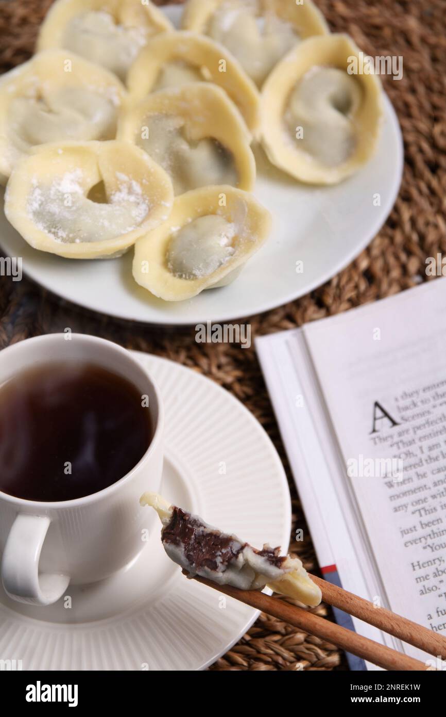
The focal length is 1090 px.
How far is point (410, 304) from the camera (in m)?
0.45
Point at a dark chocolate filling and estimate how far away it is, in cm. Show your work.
Position in the image: (208, 543)
Opposite edges: (164, 529), (281, 565)
Span in the image = sqrt((281 - 164)**2 + (565 - 529)**2) = 122 px
True span ~ 3.7 cm
Depth = focal length * true span / span in the image = 1090 * 3.7 / 122 = 33.1 cm
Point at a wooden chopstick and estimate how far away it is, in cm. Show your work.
Position in the image: (321, 629)
Opposite edges: (183, 571), (426, 669)
Span in the image = sqrt((426 - 183)**2 + (669 - 571)**2) = 262 px
True span ~ 7.9 cm
Depth = focal length * true span / span in the image = 1090 * 7.9 / 262 = 32.9 cm
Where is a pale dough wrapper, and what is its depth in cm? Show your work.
Position in the image: (228, 555)
Opposite edges: (139, 501), (320, 599)
Span in the image = sqrt((320 - 139)**2 + (599 - 501)**2) = 206 px
True span ~ 6.1 cm
Depth = focal length * true span / span in the image = 1090 * 6.1 / 206 = 32.3 cm
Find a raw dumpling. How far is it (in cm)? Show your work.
Position in the image: (86, 198)
Opposite edges: (5, 202), (172, 192)
Span in the image = sqrt((172 - 5)**2 + (202 - 192)**2) = 167 px
True span ~ 7.0 cm
Depth = focal length * true span / span in the image = 1090 * 7.0 / 167 = 45.7 cm
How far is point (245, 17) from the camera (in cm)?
53.3
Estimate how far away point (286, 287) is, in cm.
45.1
